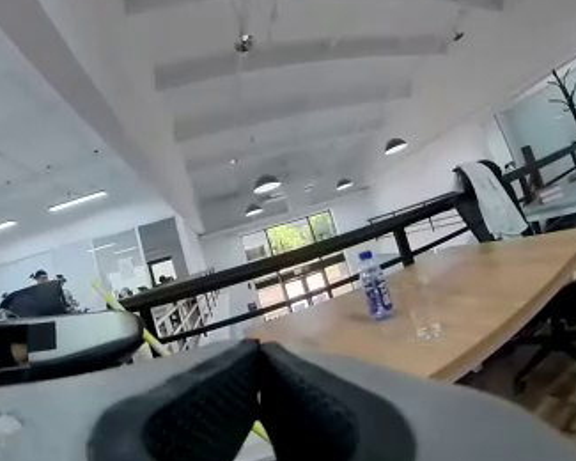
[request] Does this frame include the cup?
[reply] yes
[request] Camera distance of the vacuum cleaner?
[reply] not found
